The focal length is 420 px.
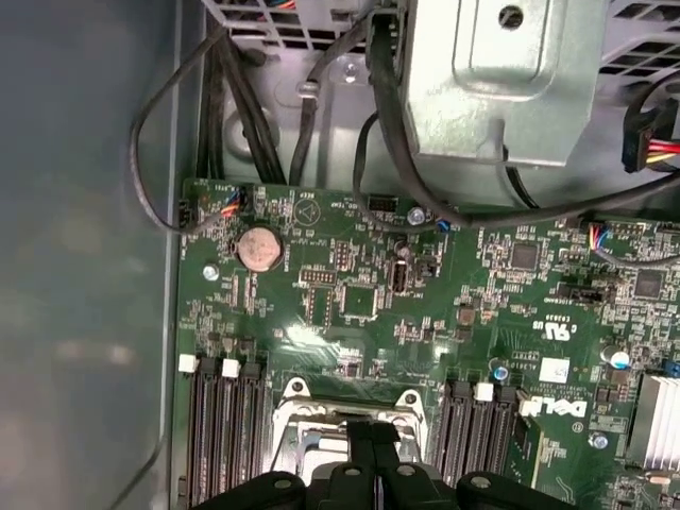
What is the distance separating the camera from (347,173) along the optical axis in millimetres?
207

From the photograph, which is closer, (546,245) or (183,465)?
(546,245)

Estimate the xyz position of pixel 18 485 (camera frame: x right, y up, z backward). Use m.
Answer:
(-0.090, -0.063, -0.118)

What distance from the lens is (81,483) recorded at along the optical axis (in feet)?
0.48

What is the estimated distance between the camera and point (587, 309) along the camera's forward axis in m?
0.20

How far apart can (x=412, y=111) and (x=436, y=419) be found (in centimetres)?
15.4

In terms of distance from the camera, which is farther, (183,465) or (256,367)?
(183,465)

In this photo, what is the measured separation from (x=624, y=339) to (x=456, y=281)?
0.08 meters

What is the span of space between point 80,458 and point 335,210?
0.451ft

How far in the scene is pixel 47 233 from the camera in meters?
0.12

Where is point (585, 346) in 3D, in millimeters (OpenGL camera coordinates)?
(117, -41, -198)

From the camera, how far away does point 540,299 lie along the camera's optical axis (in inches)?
7.72

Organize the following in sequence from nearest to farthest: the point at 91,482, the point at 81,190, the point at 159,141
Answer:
the point at 81,190 → the point at 91,482 → the point at 159,141

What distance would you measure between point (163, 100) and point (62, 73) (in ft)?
0.19

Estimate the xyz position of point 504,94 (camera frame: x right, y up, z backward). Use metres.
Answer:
(0.043, 0.043, -0.108)

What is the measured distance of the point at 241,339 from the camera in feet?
0.67

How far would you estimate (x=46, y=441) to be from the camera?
0.13m

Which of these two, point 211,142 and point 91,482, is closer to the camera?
point 91,482

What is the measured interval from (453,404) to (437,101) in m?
0.14

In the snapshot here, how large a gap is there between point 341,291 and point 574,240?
110 mm

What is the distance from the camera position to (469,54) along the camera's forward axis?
107 millimetres

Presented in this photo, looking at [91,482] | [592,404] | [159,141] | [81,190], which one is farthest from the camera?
[592,404]

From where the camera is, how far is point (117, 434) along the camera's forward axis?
167mm
